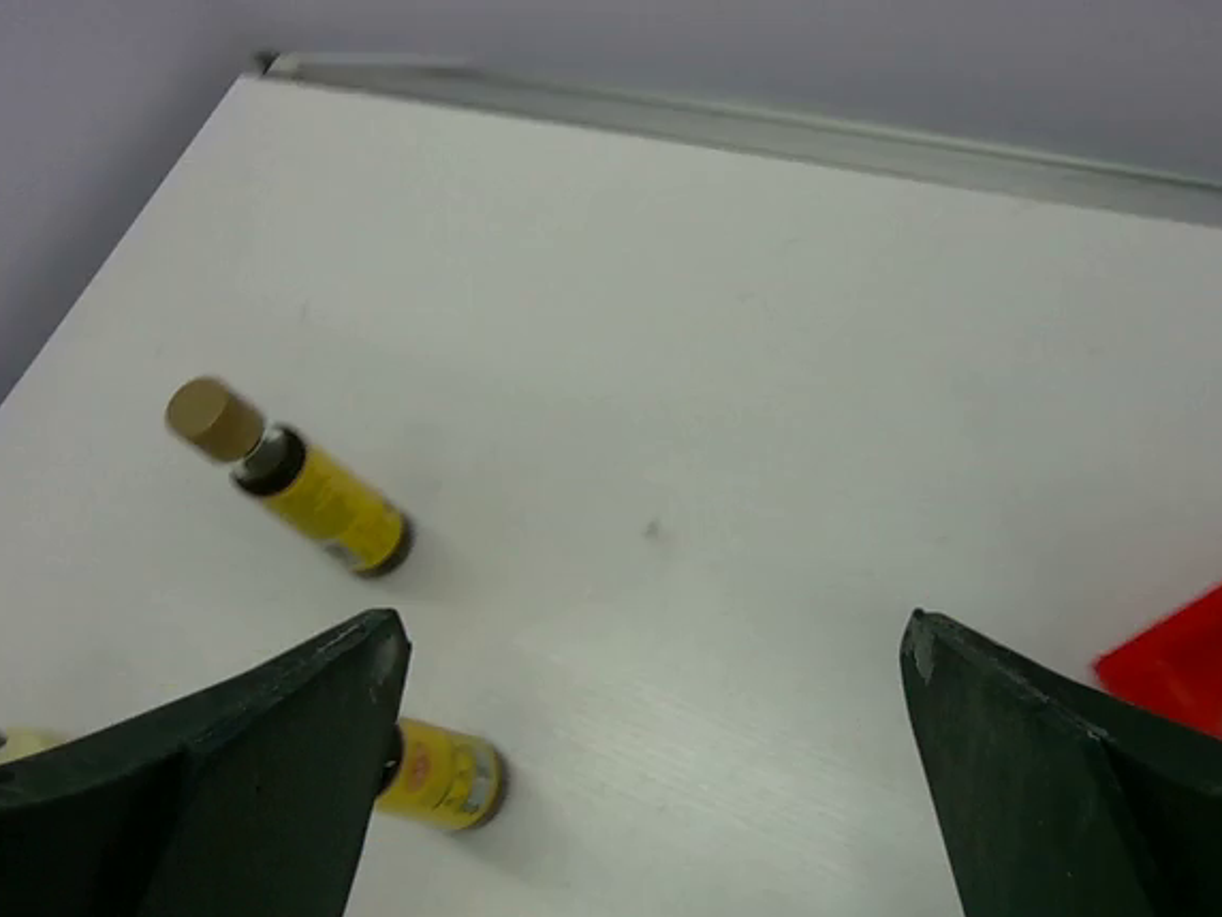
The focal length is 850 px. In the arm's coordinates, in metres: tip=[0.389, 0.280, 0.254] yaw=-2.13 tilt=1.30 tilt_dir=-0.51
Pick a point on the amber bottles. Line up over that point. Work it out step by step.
Amber bottles: at (304, 482)
Where the gripper would land: (767, 792)
Error right in the picture ~ -0.190 m
Error up in the picture ~ 0.124 m
Picture right, in the arm's axes = (cos(yaw), sin(yaw)) = (cos(-2.13), sin(-2.13)) = (-0.531, -0.848)
Picture up, in the arm's axes = (-sin(yaw), cos(yaw)) = (0.848, -0.531)
Move = error right * picture right + error up * picture up = -0.190 * (-0.531, -0.848) + 0.124 * (0.848, -0.531) = (0.206, 0.095) m
Goal = tip + move = (0.389, 0.280) + (0.206, 0.095) = (0.595, 0.375) m
Length of the move = sqrt(0.206**2 + 0.095**2) = 0.227 m
Lined up before the move (within 0.02 m)? 0.227 >= 0.02, so no
